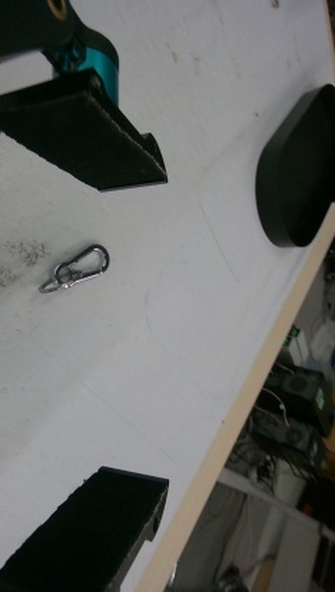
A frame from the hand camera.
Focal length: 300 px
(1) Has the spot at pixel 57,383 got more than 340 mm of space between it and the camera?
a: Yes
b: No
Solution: b
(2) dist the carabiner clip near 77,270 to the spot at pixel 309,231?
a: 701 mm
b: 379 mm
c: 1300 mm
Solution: b
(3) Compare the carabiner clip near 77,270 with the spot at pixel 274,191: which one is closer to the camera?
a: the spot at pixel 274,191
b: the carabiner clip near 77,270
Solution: b
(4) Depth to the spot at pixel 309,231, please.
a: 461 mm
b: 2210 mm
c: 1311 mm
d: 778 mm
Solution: a
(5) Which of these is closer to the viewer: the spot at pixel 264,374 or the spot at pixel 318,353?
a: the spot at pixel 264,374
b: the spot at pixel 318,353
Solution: a
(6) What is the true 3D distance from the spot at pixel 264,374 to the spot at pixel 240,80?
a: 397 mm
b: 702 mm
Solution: a
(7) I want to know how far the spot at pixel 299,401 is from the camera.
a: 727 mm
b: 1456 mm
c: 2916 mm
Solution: b
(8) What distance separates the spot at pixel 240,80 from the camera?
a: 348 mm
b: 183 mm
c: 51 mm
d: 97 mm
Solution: a
